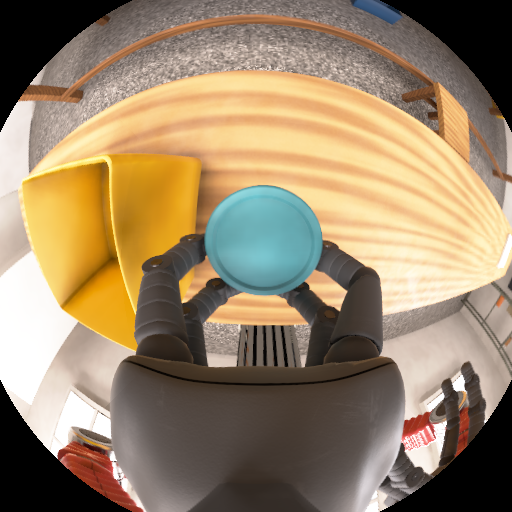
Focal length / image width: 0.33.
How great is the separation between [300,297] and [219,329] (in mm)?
1782

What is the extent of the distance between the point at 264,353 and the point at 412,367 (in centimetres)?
278.5

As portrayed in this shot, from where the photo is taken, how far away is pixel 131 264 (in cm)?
10.7

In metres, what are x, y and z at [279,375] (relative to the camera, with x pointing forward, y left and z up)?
(0.031, -0.005, -0.026)

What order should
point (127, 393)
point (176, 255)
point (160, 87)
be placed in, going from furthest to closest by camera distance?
point (160, 87) > point (176, 255) > point (127, 393)

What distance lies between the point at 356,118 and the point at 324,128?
65mm

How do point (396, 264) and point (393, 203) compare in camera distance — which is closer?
point (393, 203)

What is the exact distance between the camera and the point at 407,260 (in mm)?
295

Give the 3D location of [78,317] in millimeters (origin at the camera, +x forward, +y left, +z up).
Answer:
(153, 281, -98)

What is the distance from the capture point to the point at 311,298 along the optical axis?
0.11m

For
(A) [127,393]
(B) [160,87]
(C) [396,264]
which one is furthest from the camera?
(C) [396,264]

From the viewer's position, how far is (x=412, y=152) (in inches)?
7.18

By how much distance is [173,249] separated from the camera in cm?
9.0

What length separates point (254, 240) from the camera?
98 mm

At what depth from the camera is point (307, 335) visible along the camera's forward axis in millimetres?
1724

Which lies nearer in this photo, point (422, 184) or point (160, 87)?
point (160, 87)

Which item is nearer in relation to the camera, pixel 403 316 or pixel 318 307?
pixel 318 307

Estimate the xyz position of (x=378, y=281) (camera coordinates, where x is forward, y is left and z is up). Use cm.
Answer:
(6.8, -5.9, -1.2)

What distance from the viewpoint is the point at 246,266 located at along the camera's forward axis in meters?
0.11

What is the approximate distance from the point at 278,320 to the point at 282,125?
0.38 meters

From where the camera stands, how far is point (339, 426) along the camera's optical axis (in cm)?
1.7

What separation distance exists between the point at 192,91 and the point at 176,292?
0.29m

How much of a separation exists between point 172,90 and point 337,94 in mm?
255
